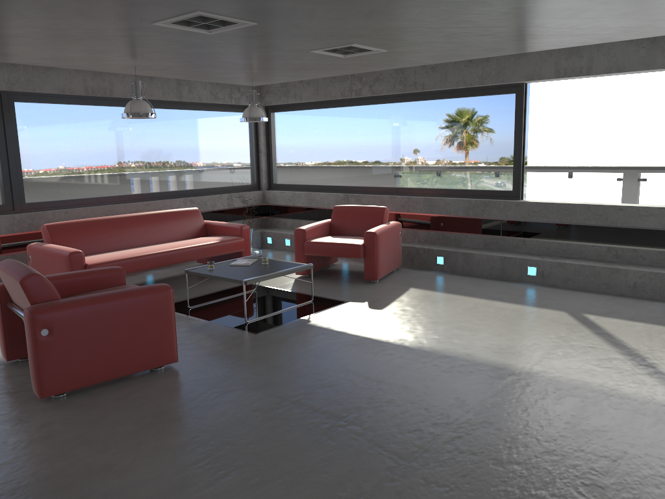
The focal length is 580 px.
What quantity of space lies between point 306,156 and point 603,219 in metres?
4.93

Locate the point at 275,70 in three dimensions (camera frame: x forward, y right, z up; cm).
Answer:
(703, -69, 219)

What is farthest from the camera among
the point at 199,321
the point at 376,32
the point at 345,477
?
the point at 199,321

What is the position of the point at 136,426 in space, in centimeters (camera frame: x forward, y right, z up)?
(360, -122, -110)

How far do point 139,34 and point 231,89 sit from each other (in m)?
5.00

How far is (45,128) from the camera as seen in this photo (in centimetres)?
750

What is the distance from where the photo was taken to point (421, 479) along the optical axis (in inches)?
117

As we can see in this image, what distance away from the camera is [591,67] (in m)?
6.68

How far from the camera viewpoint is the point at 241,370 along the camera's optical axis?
14.7 ft

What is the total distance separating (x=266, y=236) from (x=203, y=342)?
4934mm

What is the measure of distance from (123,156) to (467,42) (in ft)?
17.3

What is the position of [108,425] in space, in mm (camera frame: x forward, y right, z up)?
(3612, -1407, -1106)

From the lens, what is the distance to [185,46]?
531cm

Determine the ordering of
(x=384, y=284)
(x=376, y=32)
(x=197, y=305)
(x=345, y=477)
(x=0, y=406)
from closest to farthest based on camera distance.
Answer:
(x=345, y=477), (x=0, y=406), (x=376, y=32), (x=197, y=305), (x=384, y=284)

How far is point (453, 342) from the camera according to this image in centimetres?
501

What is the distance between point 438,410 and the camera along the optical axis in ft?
12.2

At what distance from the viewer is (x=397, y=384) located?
13.6 ft

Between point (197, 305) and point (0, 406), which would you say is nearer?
point (0, 406)

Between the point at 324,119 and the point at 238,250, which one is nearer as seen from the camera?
the point at 238,250

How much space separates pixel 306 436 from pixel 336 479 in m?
0.49

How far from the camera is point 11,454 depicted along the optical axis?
3290mm

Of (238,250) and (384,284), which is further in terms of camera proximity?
(238,250)

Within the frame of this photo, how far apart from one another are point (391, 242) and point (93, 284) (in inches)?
153
